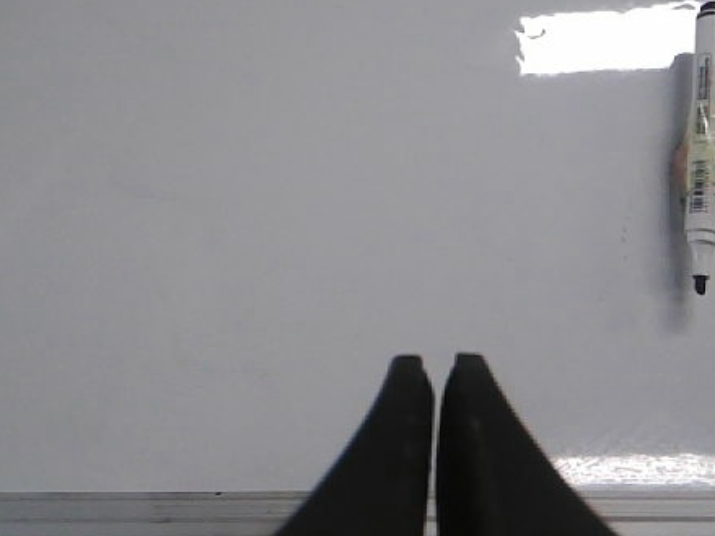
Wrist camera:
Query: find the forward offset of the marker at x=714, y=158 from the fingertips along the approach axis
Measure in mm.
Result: 228
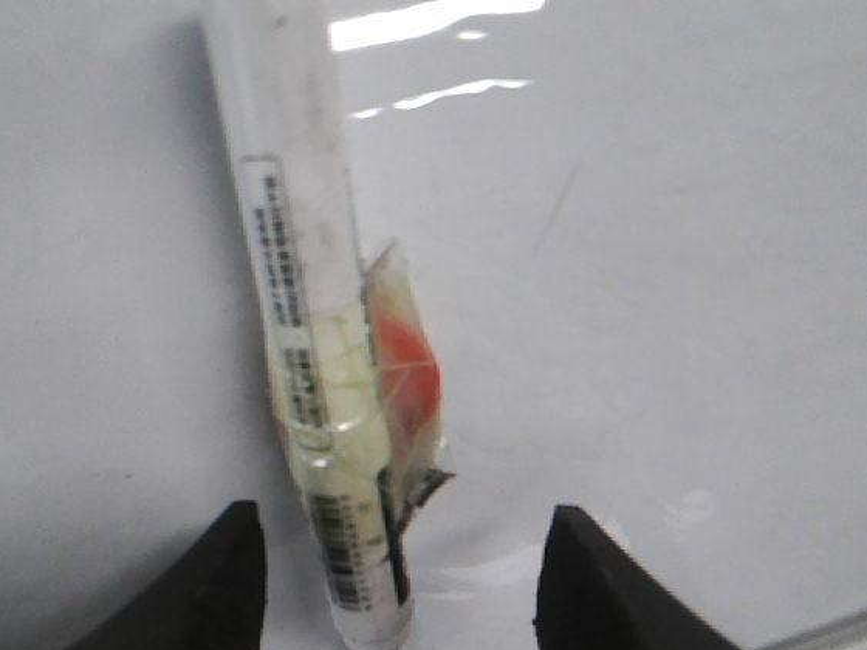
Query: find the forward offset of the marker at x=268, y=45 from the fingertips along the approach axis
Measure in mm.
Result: 14
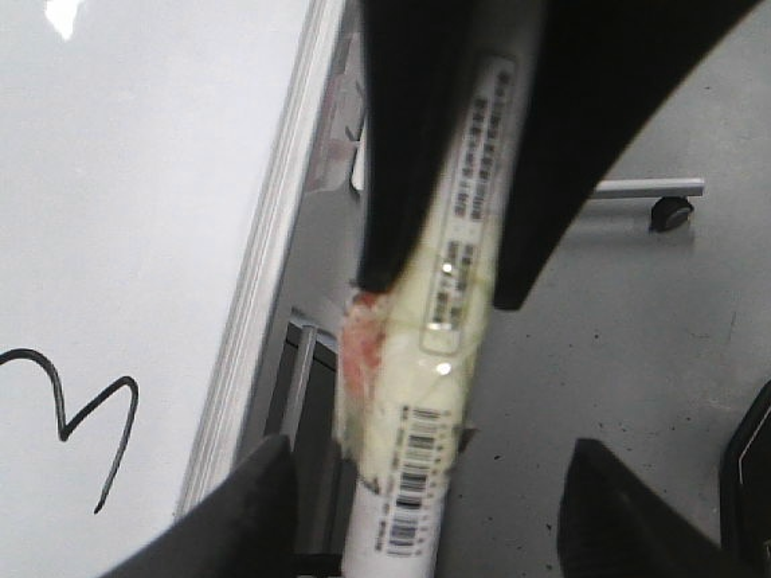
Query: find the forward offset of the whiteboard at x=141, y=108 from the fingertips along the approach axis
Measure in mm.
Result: 199
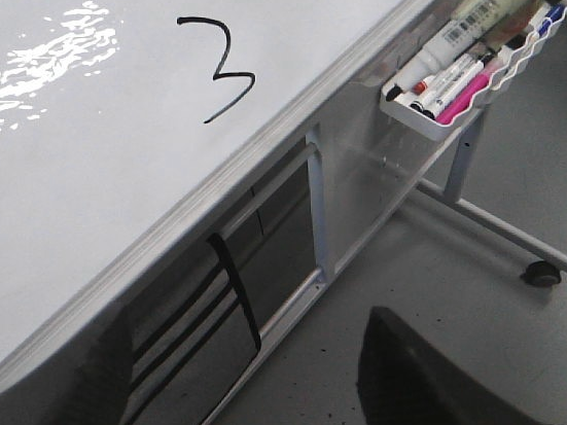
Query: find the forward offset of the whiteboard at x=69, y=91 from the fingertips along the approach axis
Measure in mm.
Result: 198
